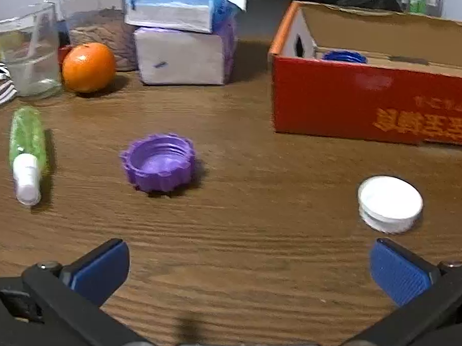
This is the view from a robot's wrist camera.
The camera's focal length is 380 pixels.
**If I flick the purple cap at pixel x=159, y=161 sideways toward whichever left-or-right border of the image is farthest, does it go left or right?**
right

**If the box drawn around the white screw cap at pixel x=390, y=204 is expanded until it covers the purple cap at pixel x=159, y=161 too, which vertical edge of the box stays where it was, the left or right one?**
right

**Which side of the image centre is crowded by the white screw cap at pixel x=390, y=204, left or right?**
right

